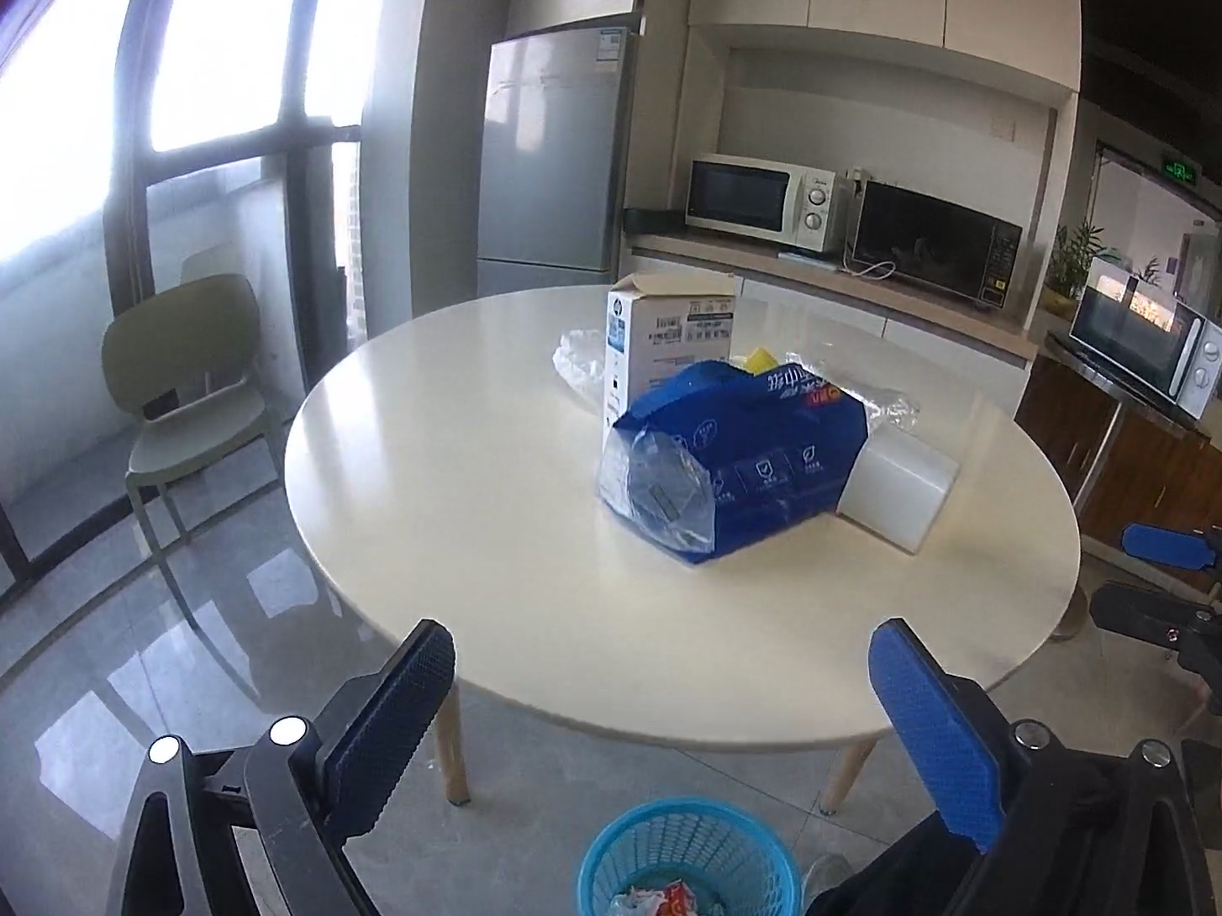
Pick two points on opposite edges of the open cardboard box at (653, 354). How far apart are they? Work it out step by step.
Physical size ~ 8.0 cm
Opposite edges: (603, 352), (728, 357)
Size in pixels = sqrt((728 - 603)**2 + (357 - 352)**2) = 125 px
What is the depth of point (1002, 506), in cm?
35.6
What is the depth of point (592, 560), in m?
0.267
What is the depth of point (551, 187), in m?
1.333
